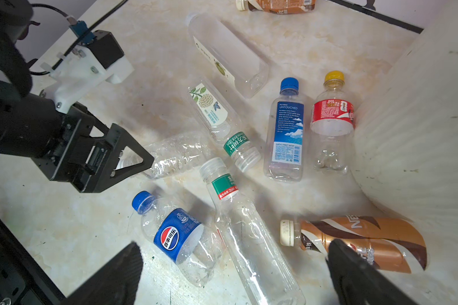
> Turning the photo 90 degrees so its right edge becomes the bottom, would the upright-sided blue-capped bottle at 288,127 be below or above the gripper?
Below
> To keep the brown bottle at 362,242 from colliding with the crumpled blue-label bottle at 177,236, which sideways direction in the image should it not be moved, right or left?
Left
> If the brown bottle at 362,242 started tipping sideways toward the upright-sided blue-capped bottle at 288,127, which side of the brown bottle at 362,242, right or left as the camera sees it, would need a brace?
Left
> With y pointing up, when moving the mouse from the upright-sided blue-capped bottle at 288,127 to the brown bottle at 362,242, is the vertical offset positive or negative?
Negative
